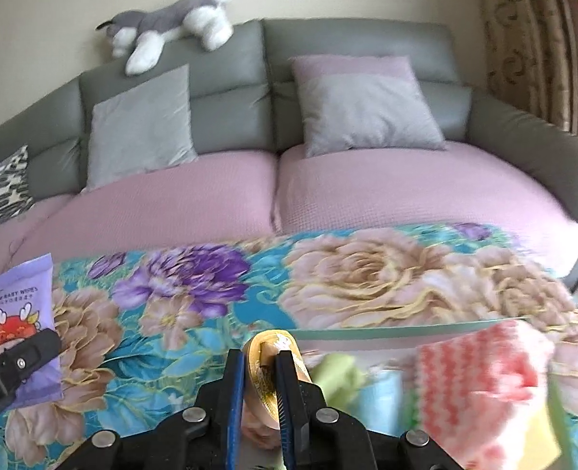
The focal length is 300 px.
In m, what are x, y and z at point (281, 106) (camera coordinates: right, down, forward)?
(-0.016, -0.438, 0.937)

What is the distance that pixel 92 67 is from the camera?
103.1 centimetres

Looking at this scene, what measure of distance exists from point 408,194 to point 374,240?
7.14 inches

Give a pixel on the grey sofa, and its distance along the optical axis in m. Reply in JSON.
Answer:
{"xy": [347, 48], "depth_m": 0.893}

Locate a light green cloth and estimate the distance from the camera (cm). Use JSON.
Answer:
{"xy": [340, 374], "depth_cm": 19.2}

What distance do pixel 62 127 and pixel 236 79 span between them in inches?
31.11

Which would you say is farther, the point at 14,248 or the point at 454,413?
the point at 14,248

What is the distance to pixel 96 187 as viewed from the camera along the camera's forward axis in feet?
2.575

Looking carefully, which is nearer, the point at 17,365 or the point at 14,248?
the point at 17,365

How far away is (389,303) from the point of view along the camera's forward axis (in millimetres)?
309

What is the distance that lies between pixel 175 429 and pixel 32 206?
129.7 cm

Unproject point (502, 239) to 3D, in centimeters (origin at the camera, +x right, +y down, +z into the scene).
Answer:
(34.5, -0.8, 38.7)

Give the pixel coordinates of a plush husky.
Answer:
(169, 23)

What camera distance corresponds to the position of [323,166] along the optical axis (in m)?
0.683

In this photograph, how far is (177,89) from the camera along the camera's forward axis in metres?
0.852

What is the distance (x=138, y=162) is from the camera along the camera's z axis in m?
0.792

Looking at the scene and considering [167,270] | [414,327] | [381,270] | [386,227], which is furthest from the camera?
[386,227]

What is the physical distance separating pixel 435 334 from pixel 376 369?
66 millimetres

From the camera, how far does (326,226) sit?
0.494 metres

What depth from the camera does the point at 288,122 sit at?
93.9 centimetres

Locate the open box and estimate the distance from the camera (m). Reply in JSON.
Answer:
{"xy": [395, 333], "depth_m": 0.245}
